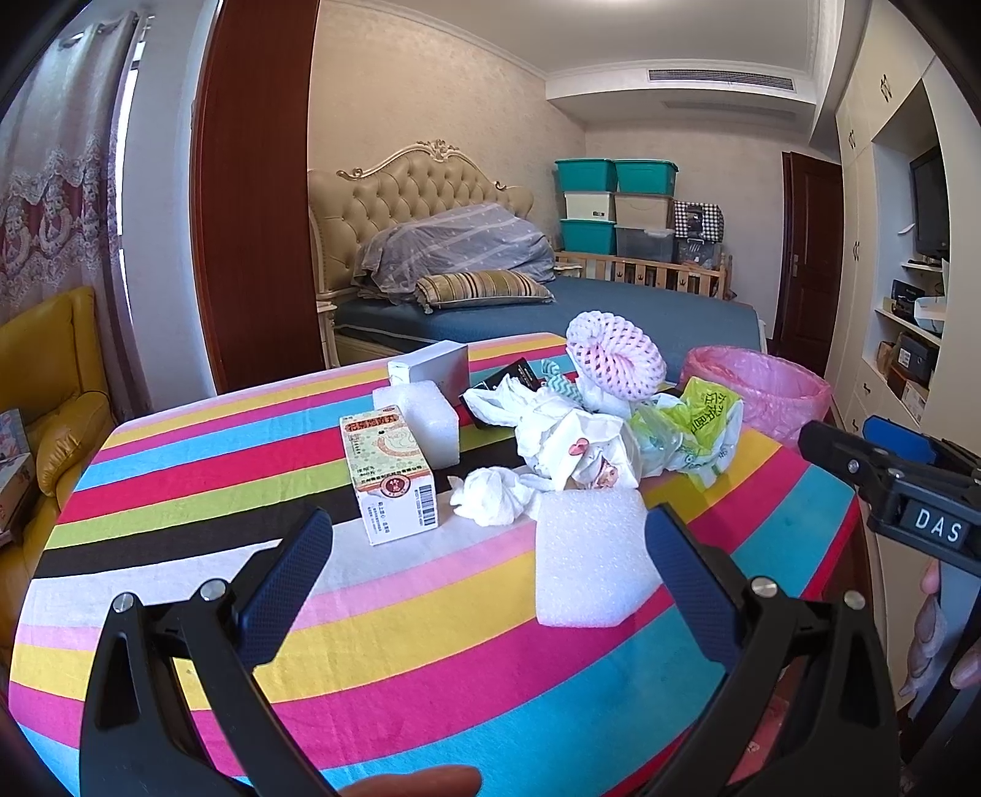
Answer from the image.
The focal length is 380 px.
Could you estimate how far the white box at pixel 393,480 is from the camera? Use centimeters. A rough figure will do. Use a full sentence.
In this image, the depth of the white box at pixel 393,480 is roughly 23 centimeters.
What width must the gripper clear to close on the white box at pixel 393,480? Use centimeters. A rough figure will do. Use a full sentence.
The estimated width of the white box at pixel 393,480 is 5 centimeters.
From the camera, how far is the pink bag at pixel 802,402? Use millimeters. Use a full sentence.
Looking through the camera, the pink bag at pixel 802,402 is about 359 millimeters away.
